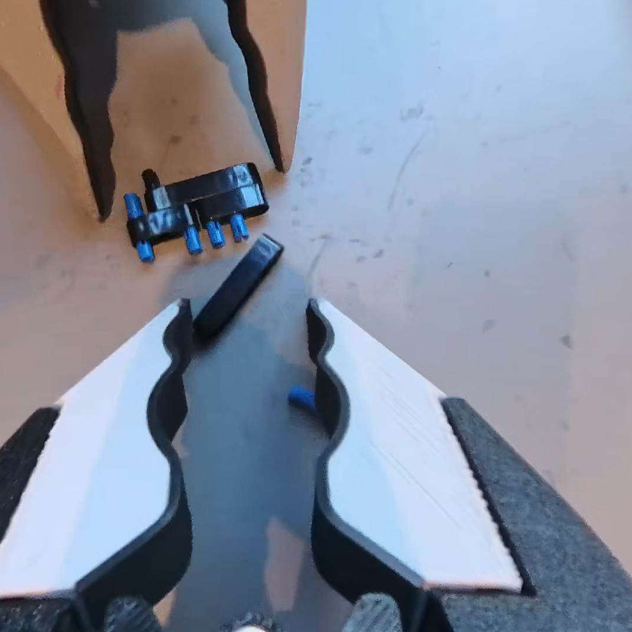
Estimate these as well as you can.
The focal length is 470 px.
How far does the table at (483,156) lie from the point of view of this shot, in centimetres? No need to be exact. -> 18 cm
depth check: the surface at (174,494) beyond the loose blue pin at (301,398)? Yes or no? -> no
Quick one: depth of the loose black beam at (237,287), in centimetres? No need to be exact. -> 15 cm
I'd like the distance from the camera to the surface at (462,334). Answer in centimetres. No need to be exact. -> 16 cm
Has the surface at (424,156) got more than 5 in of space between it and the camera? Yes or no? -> yes
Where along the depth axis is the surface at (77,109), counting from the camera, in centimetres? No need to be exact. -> 13 cm
